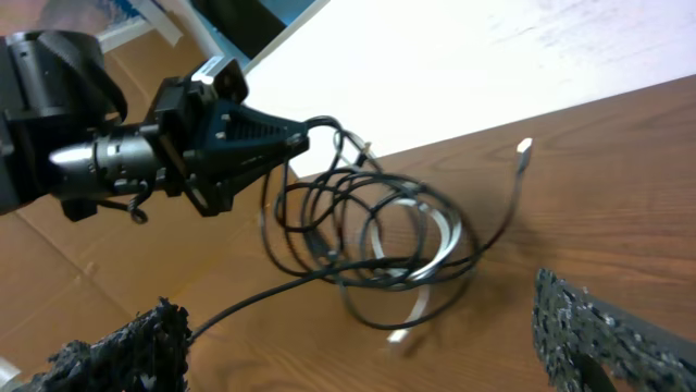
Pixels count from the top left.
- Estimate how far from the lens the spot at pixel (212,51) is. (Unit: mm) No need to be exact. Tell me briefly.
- 1026 mm, roughly.
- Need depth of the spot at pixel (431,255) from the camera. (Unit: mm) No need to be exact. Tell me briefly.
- Roughly 437 mm.
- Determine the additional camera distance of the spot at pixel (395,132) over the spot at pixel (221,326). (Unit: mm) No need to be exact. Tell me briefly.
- 194 mm, approximately.
